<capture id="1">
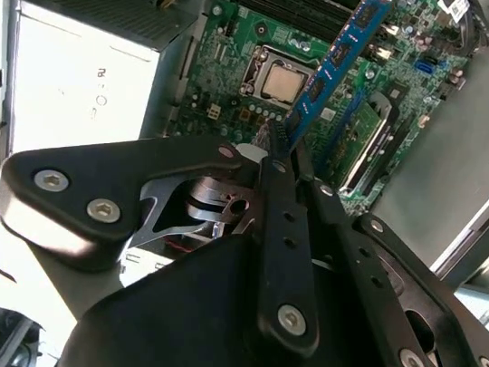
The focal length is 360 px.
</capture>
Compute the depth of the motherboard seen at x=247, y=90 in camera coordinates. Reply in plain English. Around 351 millimetres.
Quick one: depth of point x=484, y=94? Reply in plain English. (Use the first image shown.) Somewhere near 301 millimetres.
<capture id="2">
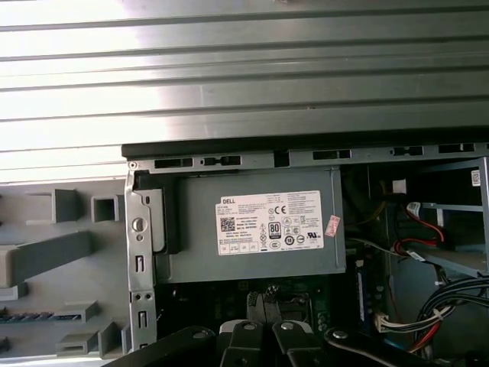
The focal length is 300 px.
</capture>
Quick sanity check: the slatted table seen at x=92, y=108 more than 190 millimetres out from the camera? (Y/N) Y
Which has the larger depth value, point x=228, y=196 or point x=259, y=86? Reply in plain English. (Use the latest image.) Point x=259, y=86 lies farther out.
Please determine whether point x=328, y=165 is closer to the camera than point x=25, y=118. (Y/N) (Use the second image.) Y
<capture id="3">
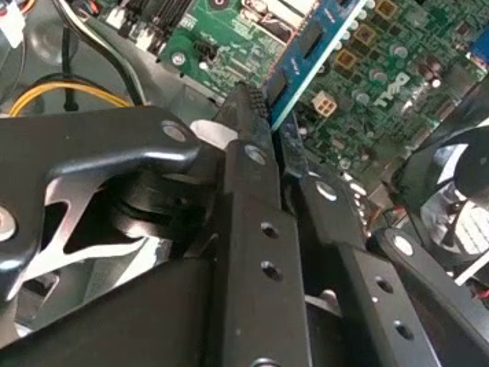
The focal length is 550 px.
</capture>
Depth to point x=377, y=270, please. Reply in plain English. That's 101 millimetres.
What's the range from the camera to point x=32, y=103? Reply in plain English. It's roughly 351 millimetres from the lens.
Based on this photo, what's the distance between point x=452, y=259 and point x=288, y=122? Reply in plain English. ~133 millimetres
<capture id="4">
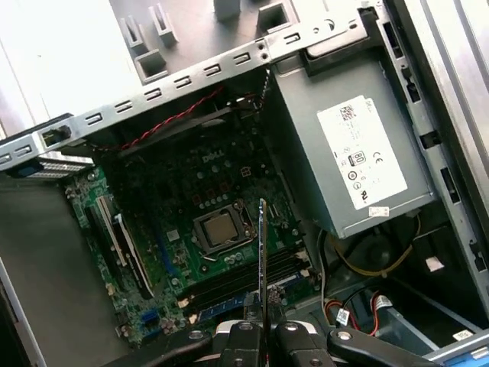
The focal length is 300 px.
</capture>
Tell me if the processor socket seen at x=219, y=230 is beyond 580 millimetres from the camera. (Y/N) N
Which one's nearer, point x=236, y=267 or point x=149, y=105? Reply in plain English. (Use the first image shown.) Point x=236, y=267 is nearer.
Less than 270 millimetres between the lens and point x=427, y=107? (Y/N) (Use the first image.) N
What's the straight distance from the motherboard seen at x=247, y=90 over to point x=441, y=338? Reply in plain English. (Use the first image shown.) Just about 295 millimetres.
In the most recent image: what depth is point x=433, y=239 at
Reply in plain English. Point x=433, y=239 sits about 228 millimetres away.
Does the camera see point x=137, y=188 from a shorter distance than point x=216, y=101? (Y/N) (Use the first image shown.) Y
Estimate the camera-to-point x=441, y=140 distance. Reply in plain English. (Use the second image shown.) 215 millimetres or so.
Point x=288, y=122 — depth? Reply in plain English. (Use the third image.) About 159 millimetres.
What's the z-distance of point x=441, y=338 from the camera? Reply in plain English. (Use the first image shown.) The depth is 91 millimetres.
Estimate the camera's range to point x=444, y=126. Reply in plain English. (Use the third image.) Estimated at 303 millimetres.
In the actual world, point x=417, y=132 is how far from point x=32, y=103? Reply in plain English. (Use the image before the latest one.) 254 millimetres or so.
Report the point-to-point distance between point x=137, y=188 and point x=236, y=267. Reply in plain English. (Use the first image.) ~30 millimetres
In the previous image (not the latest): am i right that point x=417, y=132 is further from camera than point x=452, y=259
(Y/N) Y
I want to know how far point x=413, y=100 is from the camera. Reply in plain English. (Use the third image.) Estimated at 349 millimetres.
